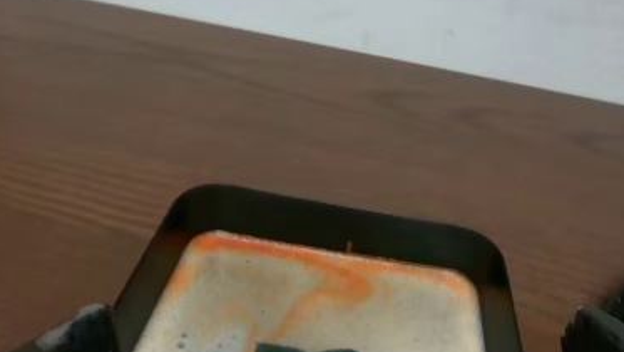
Pixel (435, 284) is how far from pixel (492, 153)?
a. 34.0 in
b. 15.5 in
c. 7.1 in
Answer:
c
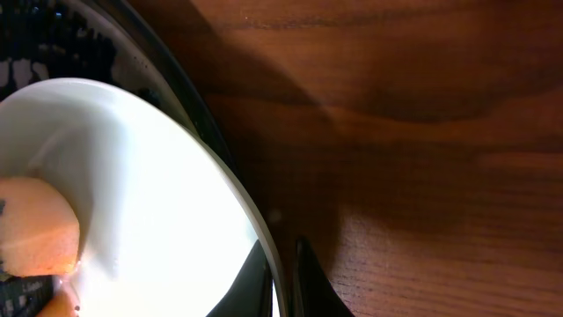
Pixel (259, 251) is how far from pixel (229, 139)?
a. 2.2 in
b. 8.5 in
c. 4.3 in
d. 1.1 in
Answer:
a
